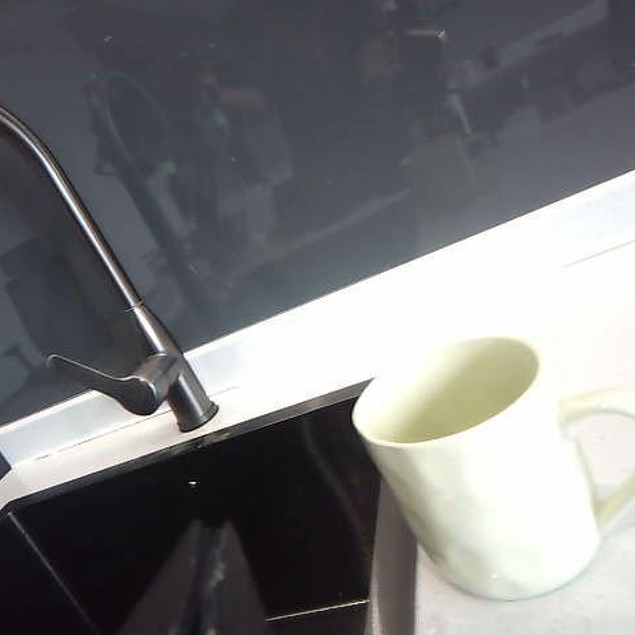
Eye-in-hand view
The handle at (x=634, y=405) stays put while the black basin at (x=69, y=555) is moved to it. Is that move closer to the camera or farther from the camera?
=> Closer
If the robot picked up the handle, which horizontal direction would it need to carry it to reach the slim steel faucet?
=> Left
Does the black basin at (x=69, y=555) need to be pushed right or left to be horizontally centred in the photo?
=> Right
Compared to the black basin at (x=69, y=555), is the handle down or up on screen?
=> Up
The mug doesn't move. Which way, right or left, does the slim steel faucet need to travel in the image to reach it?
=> Right
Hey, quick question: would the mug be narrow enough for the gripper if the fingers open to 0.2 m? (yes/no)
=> Yes
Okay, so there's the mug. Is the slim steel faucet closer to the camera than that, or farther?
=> Farther
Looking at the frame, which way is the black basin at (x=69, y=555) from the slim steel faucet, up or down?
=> Down
